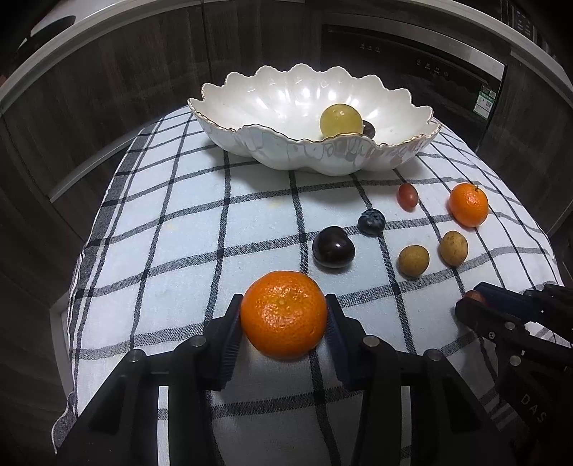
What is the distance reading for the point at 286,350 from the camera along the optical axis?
90 mm

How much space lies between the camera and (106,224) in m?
0.169

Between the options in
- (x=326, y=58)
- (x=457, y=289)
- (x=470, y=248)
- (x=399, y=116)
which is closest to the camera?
(x=457, y=289)

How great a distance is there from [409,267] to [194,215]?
17.0cm

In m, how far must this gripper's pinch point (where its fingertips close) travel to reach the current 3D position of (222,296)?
0.038

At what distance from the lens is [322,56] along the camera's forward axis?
0.554 m

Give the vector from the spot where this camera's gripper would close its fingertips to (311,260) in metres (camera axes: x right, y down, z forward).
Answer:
(0.020, -0.024, 0.018)

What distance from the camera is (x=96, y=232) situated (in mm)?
161

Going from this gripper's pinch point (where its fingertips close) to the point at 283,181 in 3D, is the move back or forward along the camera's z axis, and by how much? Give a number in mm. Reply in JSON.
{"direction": "forward", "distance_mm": 69}

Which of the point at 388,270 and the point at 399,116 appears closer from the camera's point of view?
the point at 388,270

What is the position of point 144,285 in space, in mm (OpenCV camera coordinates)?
(-102, 30, 136)

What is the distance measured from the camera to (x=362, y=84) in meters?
0.261

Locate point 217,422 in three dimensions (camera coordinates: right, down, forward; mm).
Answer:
(-36, 98, 88)

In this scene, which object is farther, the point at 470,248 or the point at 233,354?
the point at 470,248

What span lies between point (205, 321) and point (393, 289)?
0.124 meters

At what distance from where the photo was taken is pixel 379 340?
0.248 ft

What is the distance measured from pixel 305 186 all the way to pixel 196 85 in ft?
1.767

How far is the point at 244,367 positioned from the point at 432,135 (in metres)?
0.238

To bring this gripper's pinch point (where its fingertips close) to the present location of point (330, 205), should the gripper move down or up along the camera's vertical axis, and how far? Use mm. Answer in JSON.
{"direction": "up", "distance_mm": 67}

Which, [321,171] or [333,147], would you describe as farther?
[321,171]

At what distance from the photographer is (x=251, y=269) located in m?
0.146

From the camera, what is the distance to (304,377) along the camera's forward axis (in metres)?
0.103

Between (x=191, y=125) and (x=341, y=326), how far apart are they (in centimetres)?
33.2

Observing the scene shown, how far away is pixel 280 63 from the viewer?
1.803 feet

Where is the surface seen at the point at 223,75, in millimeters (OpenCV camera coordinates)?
(-172, -491, 482)

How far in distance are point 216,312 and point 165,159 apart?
0.206 m

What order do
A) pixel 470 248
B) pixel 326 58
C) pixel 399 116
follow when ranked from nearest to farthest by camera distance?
pixel 470 248 < pixel 399 116 < pixel 326 58
